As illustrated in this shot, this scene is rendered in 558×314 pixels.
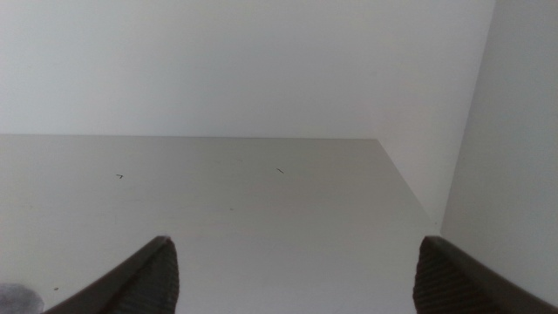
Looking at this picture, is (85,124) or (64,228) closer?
(64,228)

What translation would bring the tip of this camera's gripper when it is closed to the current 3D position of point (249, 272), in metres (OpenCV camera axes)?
(-0.035, 0.080, 0.259)

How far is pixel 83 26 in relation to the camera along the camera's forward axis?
22.72 inches

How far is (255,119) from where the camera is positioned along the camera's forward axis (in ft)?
2.14

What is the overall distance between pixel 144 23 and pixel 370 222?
0.42 metres

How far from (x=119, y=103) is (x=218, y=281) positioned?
1.272ft

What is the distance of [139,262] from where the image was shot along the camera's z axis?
0.10m

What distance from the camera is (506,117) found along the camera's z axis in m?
0.57

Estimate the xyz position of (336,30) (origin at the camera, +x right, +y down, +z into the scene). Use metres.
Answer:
(0.085, -0.188, 0.594)

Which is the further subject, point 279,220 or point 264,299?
point 279,220

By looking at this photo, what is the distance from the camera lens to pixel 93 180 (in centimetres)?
51.8

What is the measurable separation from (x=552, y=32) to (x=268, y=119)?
0.40 meters

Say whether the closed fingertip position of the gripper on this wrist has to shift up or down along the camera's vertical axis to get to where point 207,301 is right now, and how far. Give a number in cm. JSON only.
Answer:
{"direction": "down", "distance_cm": 9.4}

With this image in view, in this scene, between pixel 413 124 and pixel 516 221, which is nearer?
pixel 516 221

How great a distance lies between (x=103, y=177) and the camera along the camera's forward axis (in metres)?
0.52

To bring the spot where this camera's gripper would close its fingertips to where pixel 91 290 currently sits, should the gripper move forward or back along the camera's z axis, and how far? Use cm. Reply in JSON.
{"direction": "back", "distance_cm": 3.4}

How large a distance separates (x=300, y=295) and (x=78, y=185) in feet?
1.06

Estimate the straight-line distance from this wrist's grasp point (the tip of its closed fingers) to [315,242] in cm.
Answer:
31.1

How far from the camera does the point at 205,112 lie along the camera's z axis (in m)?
0.64

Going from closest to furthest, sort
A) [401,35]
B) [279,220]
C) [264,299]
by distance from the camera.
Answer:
[264,299]
[279,220]
[401,35]

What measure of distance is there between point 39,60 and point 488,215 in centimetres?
72.1

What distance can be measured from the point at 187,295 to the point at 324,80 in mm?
400

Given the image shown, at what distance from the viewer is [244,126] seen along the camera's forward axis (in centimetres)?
65.7

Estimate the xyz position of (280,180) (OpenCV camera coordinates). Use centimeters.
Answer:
(0.1, 3.3, 53.7)

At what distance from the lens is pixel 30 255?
0.39 m

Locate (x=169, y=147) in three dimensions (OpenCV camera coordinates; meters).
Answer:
(-0.170, -0.013, 0.613)

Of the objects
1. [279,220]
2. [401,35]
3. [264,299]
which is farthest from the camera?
[401,35]
